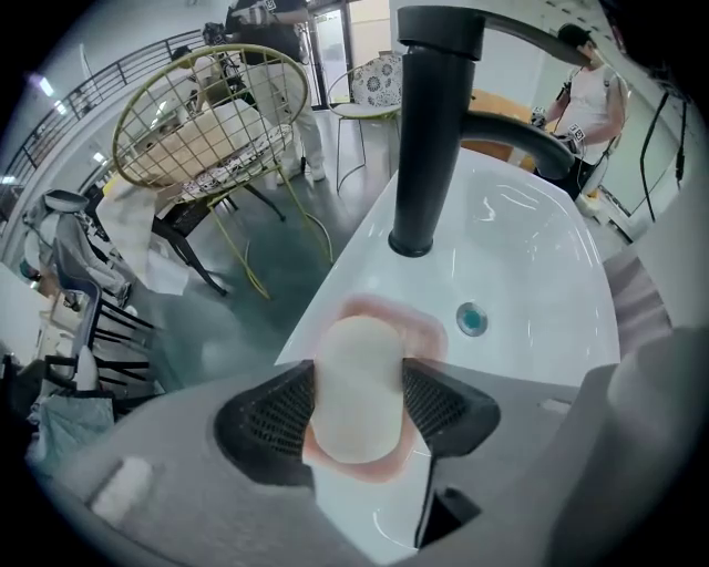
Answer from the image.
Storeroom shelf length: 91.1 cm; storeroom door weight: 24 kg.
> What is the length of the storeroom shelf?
91.1 cm
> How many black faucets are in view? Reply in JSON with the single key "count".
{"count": 1}
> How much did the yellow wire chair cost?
Can't tell from the photo.
> Taking depth into account, what's the distance between point (255, 233) and the pink dish at pixel (430, 331)? No need to be exact. Use a full sentence.
The distance from point (255, 233) to the pink dish at pixel (430, 331) is 1075 mm.
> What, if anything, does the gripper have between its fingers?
It is holding a pale, rounded object that looks like a bar of soap.
